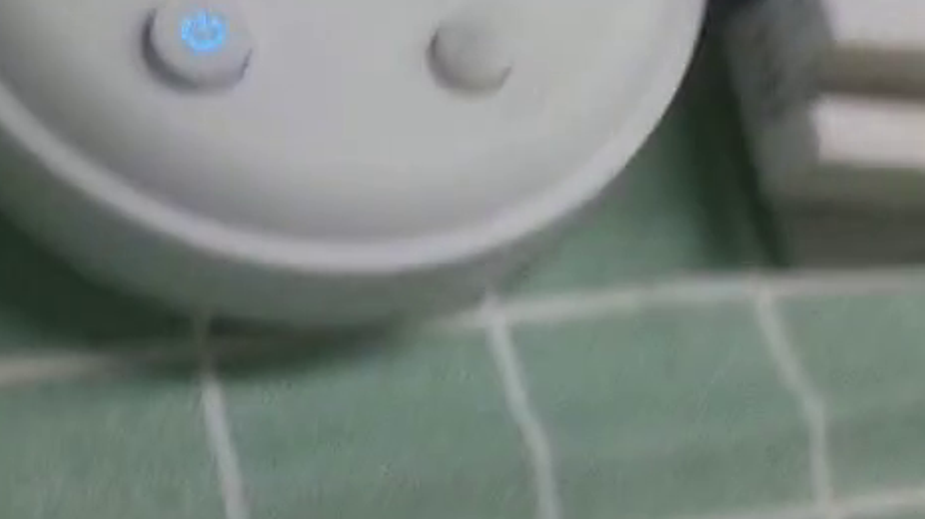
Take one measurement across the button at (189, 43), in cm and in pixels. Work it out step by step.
Physical size ≈ 1.6 cm
Edge pixels: (144, 43), (252, 43)
Apparent size = 252 - 144 = 108 px
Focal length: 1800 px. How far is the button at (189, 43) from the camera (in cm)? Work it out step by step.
Depth = focal length * physical size / apparent size = 1800 * 1.6 / 108 = 26.7 cm
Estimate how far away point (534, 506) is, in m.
0.276
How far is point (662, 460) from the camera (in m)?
0.285
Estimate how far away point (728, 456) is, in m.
0.288
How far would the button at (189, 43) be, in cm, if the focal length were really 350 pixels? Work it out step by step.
Depth = focal length * physical size / apparent size = 350 * 1.6 / 108 = 5.2 cm
